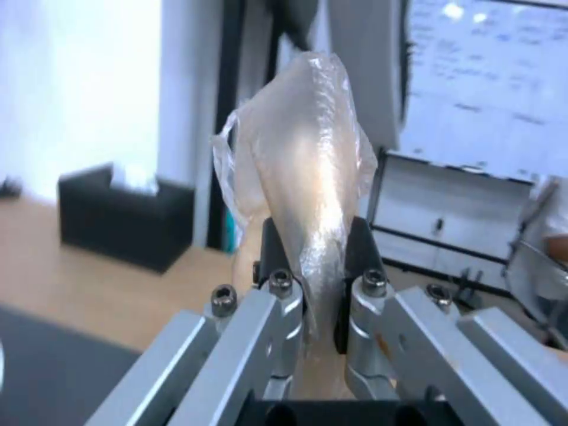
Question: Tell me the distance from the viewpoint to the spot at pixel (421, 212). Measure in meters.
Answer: 2.745m.

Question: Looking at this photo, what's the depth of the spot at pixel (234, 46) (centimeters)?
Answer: 64.7cm.

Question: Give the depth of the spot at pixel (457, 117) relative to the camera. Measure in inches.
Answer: 93.2in.

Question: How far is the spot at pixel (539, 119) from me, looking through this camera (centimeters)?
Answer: 228.7cm.

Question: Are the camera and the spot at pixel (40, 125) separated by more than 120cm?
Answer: No.

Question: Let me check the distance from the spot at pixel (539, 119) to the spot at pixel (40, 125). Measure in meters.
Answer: 3.091m.

